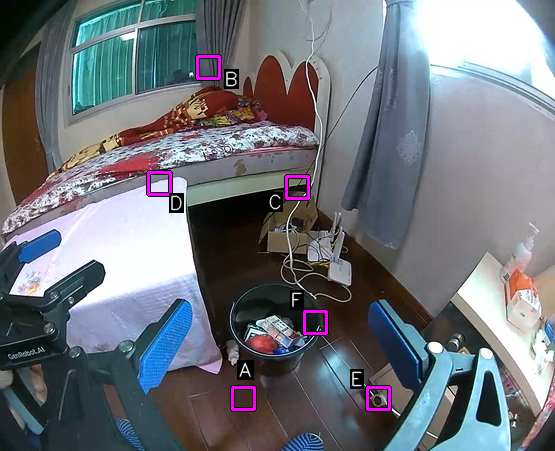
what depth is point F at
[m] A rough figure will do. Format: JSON {"result_m": 0.54}
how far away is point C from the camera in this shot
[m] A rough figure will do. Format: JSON {"result_m": 1.19}
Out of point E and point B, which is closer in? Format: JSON {"result": "point E"}
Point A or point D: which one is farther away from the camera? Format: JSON {"result": "point D"}
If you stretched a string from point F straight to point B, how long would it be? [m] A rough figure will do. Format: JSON {"result_m": 2.33}
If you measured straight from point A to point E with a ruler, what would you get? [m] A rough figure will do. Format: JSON {"result_m": 0.44}
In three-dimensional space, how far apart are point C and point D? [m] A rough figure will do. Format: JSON {"result_m": 0.75}
